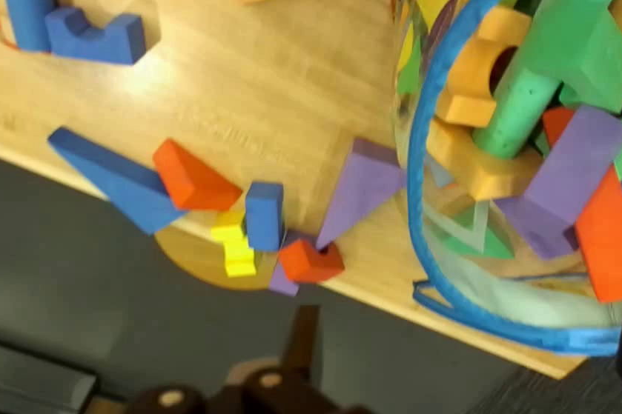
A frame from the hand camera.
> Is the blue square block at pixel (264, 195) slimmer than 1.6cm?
No.
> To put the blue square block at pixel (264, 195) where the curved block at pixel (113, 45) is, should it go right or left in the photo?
Left.
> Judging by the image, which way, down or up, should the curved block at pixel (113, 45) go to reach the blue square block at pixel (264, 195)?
Down.
